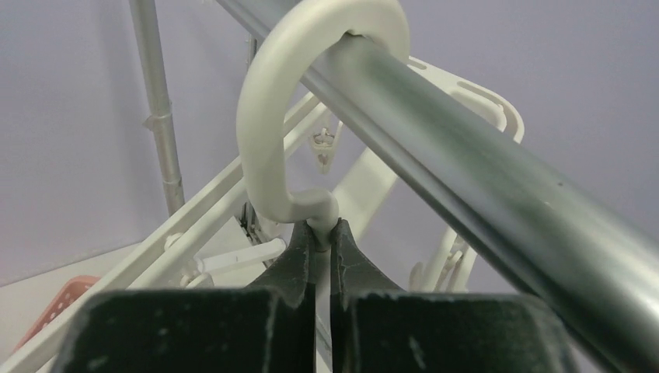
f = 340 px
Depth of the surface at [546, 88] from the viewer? 25.2 cm
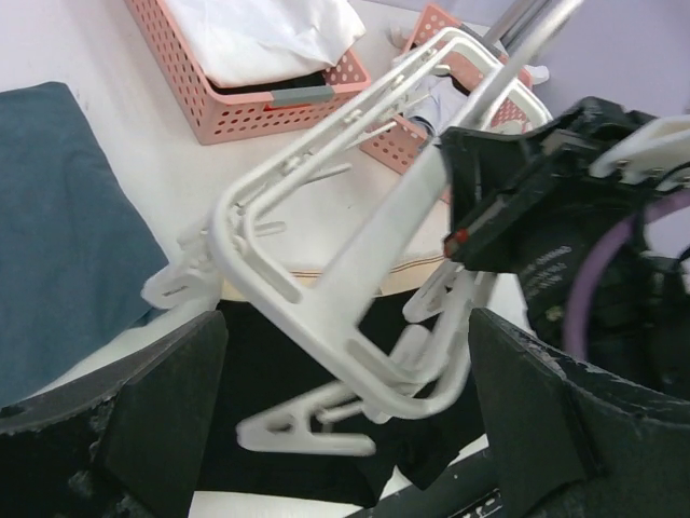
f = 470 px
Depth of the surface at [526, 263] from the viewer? 20.2 cm
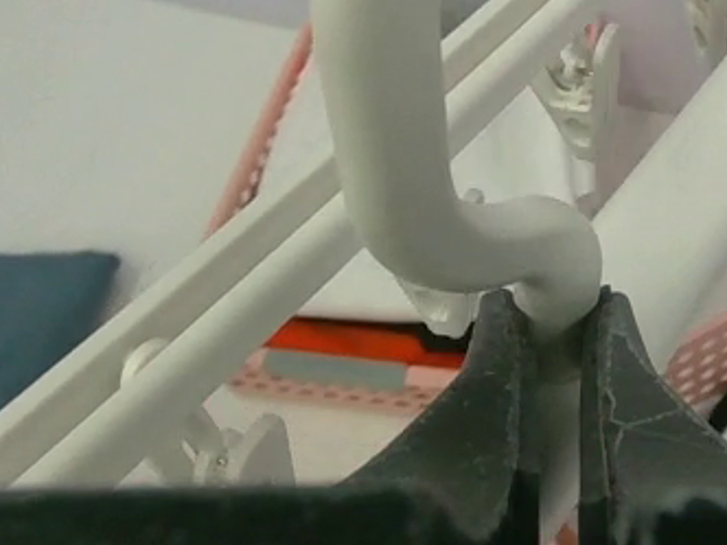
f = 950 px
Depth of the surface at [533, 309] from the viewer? 12.5 cm
